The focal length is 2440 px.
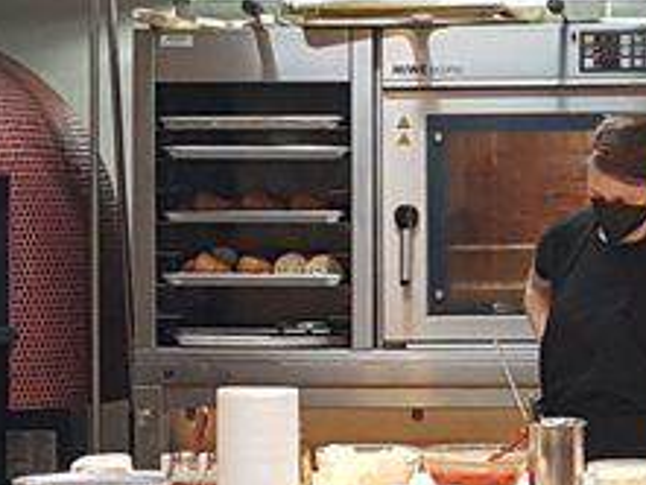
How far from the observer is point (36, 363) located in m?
6.24

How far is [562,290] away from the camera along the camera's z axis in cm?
559

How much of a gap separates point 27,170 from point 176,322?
0.55 m

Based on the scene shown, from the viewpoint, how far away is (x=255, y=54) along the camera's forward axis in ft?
19.9

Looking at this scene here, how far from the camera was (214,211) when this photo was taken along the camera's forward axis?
241 inches

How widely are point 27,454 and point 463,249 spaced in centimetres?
137

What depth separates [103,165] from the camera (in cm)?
681

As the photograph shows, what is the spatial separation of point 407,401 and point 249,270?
0.52m

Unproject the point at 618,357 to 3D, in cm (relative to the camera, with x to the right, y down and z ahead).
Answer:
(66, 26, 549)

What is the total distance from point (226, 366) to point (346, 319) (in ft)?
1.08

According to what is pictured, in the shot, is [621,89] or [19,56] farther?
[19,56]

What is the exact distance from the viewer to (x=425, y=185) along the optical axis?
20.0 feet

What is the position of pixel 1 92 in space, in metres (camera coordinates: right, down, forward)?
(-0.83, -0.39, 6.29)

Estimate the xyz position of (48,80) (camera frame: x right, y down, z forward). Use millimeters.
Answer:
(-805, -476, 7128)

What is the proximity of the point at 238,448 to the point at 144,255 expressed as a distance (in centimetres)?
213

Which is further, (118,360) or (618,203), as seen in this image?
(118,360)

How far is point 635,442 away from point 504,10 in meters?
1.19

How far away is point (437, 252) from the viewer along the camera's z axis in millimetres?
6127

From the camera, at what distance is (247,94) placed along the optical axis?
6182 millimetres

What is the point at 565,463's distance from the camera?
4.38 meters

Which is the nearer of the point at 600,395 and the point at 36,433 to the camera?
the point at 600,395
